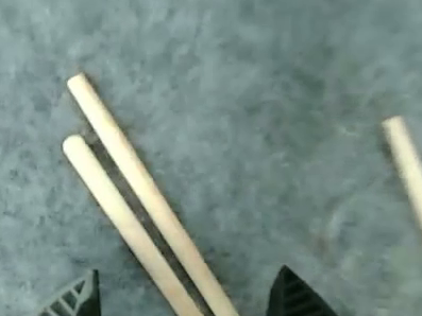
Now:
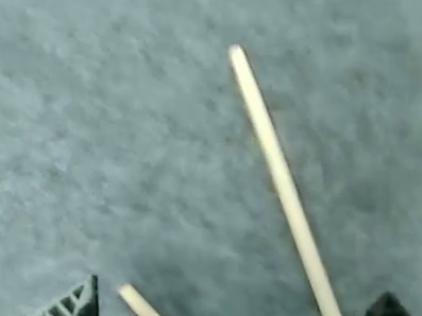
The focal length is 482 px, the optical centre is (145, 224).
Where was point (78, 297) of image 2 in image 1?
on the gripper
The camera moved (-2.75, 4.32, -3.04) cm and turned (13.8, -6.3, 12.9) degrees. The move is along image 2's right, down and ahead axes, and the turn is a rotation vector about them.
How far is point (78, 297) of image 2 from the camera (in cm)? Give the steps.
Match in image 1: it moves with the camera, so can't triangulate
Depth by eye: about 11.8 cm
